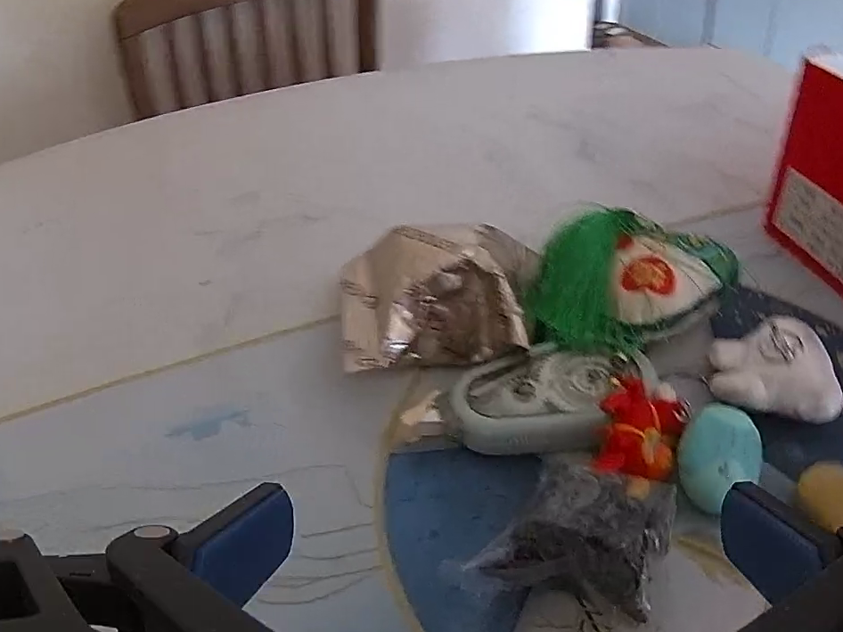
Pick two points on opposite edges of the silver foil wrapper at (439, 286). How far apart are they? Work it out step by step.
Actual size ≈ 5.5 cm
Edge pixels: (436, 227), (443, 365)
Size in the image = √((443 − 436)² + (365 − 227)²) = 138 px
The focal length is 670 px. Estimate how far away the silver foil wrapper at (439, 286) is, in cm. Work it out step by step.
Distance = focal length × actual size / size in the image = 670 × 5.5 / 138 = 26.7 cm
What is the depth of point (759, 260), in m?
0.351
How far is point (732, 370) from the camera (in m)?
0.261
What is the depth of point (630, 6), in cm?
290.0
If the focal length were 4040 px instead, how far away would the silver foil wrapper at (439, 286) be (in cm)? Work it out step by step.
Distance = focal length × actual size / size in the image = 4040 × 5.5 / 138 = 161.0 cm
